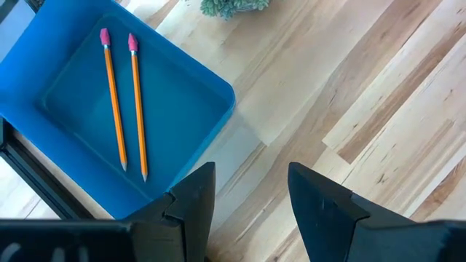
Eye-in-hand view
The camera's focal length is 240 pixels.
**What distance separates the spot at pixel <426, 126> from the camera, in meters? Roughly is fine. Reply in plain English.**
Maybe 0.28 m.

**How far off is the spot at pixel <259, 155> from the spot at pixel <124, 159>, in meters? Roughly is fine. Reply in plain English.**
Approximately 0.18 m.

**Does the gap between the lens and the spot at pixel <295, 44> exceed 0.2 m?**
yep

